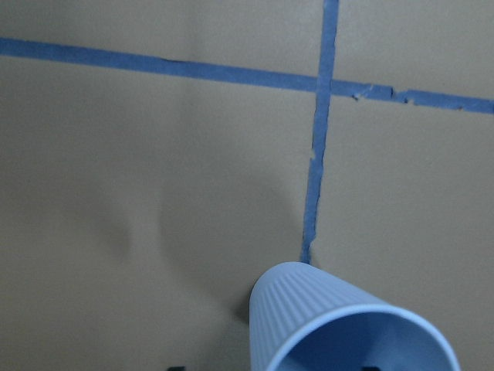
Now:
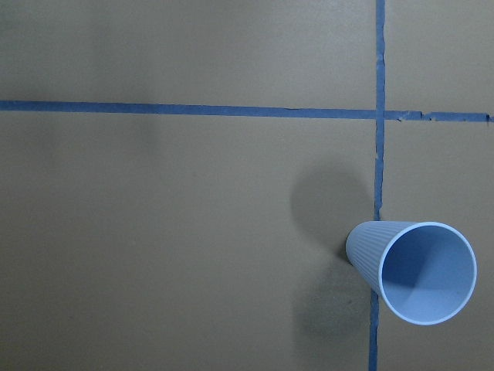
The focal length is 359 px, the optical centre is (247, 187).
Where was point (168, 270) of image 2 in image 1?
out of view
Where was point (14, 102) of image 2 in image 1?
out of view
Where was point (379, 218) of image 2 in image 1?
[309, 258]
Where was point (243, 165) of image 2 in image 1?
[77, 152]
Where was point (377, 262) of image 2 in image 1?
out of view
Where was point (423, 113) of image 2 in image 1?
[395, 90]
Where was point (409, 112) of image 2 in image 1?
[372, 86]
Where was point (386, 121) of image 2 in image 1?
[333, 98]
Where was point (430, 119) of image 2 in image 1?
[405, 101]
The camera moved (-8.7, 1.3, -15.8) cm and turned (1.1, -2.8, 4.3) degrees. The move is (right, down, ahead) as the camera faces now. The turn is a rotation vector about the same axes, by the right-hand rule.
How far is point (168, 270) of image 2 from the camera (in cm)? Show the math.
In image 1: out of view, so can't triangulate
Estimated depth ~ 37.1 cm
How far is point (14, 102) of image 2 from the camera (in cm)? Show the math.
In image 1: out of view, so can't triangulate
Estimated depth ~ 35.2 cm
